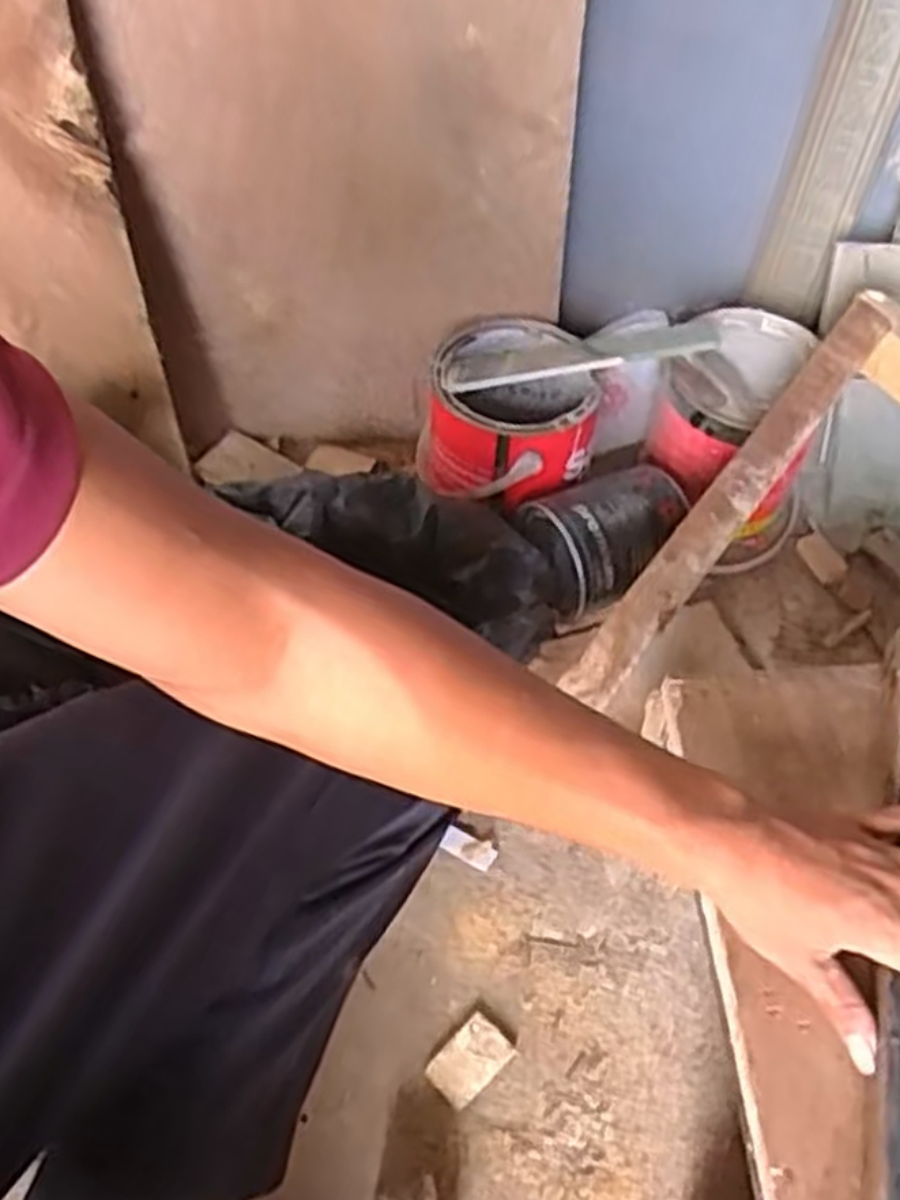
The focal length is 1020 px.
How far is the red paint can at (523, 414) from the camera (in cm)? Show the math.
Edges: (508, 315), (508, 509)
True size ≈ 17.5 cm
Size in the image = 509 − 315 = 194 px
Depth = focal length × true size / size in the image = 1020 × 17.5 / 194 = 92.0 cm
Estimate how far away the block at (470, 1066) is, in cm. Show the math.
Edges: (499, 1028), (438, 1092)
True size ≈ 6.0 cm
Size in the image = √((499 − 438)² + (1092 − 1028)²) = 88 px
Depth = focal length × true size / size in the image = 1020 × 6.0 / 88 = 69.5 cm
